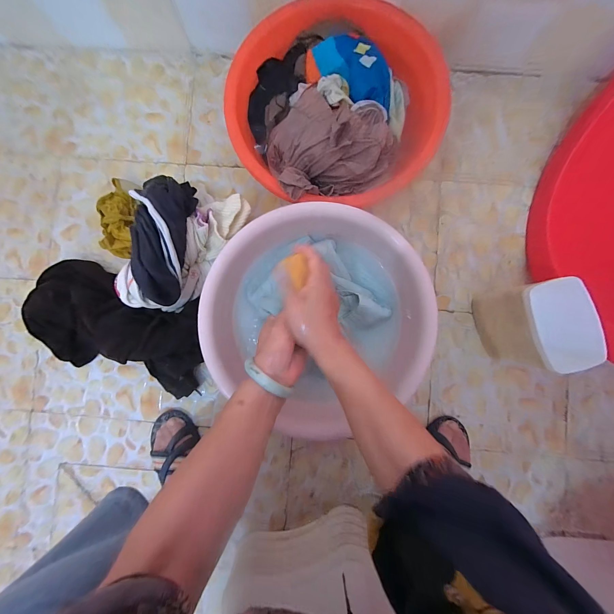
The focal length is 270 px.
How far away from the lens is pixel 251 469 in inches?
12.05

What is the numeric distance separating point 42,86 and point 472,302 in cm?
110.4

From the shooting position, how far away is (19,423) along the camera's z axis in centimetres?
60.5

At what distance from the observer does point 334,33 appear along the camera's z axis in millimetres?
503

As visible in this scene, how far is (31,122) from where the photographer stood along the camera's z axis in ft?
2.058

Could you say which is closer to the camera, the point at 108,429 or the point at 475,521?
the point at 475,521

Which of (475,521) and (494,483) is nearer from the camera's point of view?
(475,521)

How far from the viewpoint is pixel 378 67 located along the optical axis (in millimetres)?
486

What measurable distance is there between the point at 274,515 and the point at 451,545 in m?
0.494

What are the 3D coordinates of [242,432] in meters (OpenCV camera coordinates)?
(-0.073, 0.143, 0.305)

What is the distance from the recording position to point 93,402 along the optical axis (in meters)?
0.599

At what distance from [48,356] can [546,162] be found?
3.902 ft

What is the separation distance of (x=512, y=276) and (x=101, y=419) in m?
0.955

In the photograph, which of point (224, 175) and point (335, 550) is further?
point (224, 175)

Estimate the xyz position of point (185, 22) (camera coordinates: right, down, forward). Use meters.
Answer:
(-0.263, -0.616, 0.580)

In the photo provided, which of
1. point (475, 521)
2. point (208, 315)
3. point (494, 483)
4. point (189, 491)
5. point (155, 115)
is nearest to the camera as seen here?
point (475, 521)

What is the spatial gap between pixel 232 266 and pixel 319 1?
1.644 ft

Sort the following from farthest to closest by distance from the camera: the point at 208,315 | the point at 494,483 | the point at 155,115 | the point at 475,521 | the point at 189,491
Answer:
the point at 155,115 > the point at 494,483 > the point at 208,315 > the point at 189,491 > the point at 475,521

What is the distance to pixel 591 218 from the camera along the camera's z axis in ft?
2.369

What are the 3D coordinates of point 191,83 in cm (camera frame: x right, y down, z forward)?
(-27.3, -53.0, 63.5)

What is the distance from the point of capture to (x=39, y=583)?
0.236 meters

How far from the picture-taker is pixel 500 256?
592mm

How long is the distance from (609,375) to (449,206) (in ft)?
1.621
